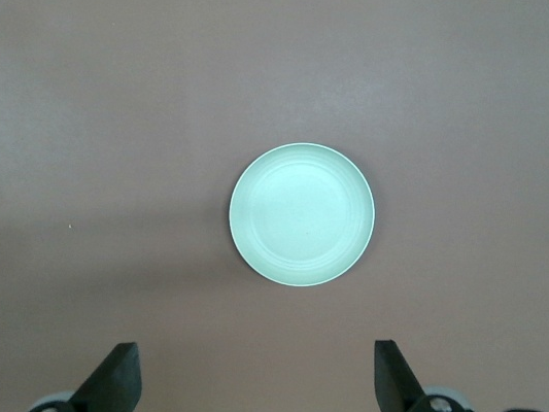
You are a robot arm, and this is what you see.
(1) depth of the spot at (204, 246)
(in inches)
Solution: 25.3 inches.
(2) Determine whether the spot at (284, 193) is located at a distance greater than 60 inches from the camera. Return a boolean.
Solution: False
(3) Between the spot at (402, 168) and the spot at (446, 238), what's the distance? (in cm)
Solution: 13.7 centimetres.
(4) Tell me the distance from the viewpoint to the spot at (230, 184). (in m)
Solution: 0.628 metres.
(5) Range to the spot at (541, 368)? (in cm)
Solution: 67.2 centimetres.
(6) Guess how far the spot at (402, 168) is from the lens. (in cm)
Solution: 62.4 centimetres.
